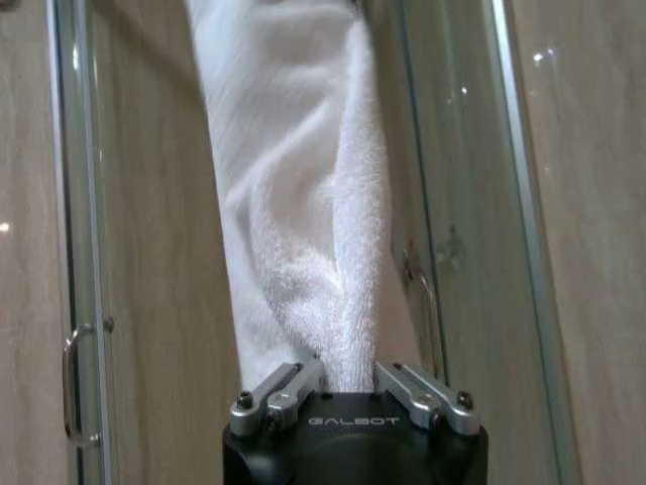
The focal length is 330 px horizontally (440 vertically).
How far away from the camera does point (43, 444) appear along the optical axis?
656 mm

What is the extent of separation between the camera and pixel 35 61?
74.9 centimetres

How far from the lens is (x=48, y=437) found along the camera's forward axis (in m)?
0.66

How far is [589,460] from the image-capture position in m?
0.51

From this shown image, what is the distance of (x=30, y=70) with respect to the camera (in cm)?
74.6

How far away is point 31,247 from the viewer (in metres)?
0.69

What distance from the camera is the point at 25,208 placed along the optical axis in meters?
0.71

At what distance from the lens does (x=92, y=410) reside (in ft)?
1.62

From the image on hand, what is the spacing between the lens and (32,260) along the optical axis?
684mm
